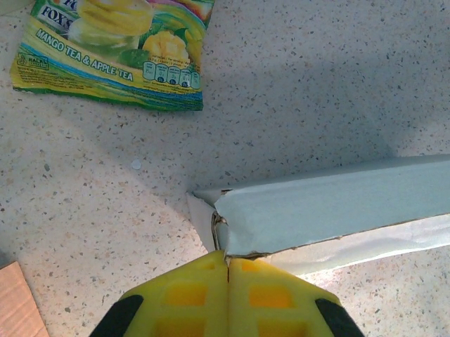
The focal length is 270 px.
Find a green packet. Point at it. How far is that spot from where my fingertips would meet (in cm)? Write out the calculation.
Where the fingertips would meet: at (228, 268), depth ≈ 9.3 cm
Green packet: at (130, 52), depth ≈ 18.3 cm
Ahead = object depth − fingertip depth = 18.3 − 9.3 = 9.0 cm
Right of the fingertips ≈ -6.5 cm
Down from the fingertips ≈ -11.2 cm
Straight-line distance = √(ahead² + right² + down²) = √(9.0² + (-6.5)² + (-11.2)²) = 15.8 cm
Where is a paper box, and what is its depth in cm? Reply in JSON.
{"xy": [341, 217], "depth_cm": 9.9}
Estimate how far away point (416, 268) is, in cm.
25.5
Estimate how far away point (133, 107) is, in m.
0.214
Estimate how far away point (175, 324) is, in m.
0.058
